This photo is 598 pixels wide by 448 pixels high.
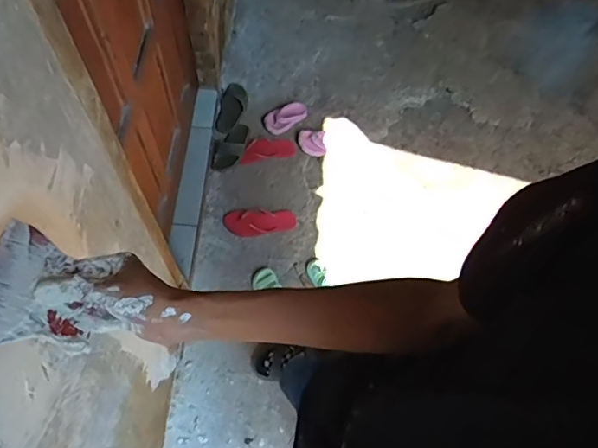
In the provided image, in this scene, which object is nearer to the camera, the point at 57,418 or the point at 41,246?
the point at 41,246

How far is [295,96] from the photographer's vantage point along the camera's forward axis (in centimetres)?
199.5

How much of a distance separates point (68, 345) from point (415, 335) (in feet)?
1.03

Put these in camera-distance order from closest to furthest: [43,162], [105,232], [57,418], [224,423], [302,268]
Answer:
[43,162], [57,418], [105,232], [224,423], [302,268]

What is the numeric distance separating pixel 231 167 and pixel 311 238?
39.0cm

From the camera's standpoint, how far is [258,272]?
161.1 centimetres

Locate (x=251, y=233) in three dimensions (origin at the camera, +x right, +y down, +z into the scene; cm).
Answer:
(-16.6, 3.1, 166.1)

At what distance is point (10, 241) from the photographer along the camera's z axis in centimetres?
42.4

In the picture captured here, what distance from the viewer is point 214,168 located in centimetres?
176.0

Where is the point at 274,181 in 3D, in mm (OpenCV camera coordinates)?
(-91, -158, 1780)

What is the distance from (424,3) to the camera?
2478 millimetres

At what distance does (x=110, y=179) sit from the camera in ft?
2.46

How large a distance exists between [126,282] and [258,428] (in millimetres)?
1160

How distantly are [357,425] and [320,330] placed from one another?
10.8 centimetres

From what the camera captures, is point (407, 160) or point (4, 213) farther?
point (407, 160)

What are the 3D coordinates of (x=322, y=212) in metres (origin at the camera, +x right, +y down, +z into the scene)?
(0.083, -0.043, 1.789)

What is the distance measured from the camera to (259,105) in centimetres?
192.8

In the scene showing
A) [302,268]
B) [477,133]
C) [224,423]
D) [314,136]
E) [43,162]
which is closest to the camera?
[43,162]

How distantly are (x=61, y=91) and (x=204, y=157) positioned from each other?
3.943 ft

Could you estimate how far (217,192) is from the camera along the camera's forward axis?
1.72 meters

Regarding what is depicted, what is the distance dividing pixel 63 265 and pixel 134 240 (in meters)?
0.48

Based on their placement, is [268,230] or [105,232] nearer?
[105,232]

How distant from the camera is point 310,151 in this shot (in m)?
1.84
